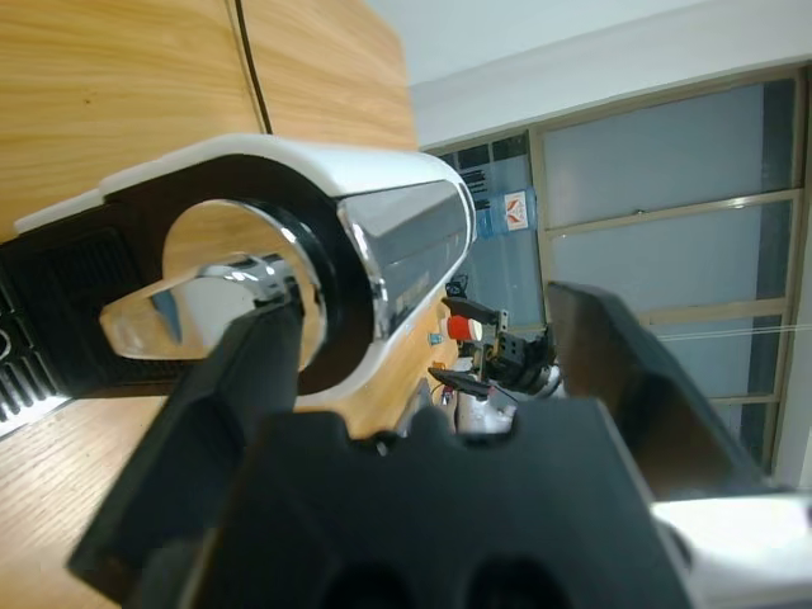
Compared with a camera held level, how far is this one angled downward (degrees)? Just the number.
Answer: 21
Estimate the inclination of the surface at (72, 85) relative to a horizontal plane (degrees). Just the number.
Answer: 0
